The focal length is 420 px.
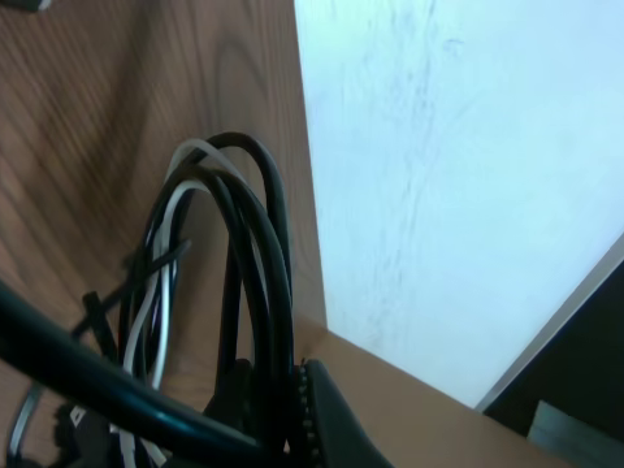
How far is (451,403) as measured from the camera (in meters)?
0.921

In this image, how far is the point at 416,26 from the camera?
0.374 meters

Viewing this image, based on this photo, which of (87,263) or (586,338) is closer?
(87,263)

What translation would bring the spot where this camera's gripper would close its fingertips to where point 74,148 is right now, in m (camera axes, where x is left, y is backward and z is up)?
(0.155, -0.183, 0.092)

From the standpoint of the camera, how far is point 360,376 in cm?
96.5

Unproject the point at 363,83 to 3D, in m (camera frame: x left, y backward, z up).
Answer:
(-0.053, -0.448, 0.157)

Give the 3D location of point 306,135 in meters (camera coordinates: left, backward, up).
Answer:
(0.009, -0.551, 0.127)

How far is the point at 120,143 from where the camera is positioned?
1.010ft

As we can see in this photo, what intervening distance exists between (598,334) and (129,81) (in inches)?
26.35

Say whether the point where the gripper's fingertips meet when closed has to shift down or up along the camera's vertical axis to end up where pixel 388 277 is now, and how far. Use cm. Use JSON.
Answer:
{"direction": "down", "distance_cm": 3.8}

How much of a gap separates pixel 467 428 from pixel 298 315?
0.432 meters

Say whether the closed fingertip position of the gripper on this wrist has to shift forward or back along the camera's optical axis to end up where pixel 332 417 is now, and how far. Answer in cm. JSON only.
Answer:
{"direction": "back", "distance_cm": 2.7}

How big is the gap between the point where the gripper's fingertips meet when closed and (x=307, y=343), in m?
0.885

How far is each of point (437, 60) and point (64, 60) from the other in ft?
0.994

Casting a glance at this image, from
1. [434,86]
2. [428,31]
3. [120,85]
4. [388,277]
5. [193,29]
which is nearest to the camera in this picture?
[120,85]

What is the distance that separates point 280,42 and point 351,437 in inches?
16.81

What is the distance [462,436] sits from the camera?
2.912 ft

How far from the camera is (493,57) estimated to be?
0.361 metres

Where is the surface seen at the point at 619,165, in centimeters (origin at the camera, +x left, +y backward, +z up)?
(-26.0, -37.6, 5.8)

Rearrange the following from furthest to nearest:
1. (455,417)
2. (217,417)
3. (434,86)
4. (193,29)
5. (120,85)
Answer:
(455,417) > (434,86) > (193,29) > (120,85) > (217,417)

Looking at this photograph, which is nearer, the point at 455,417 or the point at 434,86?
the point at 434,86

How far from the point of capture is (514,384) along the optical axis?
32.84 inches

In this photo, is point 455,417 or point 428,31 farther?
point 455,417

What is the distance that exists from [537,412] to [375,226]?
54.5cm

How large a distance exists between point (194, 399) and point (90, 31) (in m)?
0.497

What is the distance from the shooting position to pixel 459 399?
0.924m

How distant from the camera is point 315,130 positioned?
0.542 m
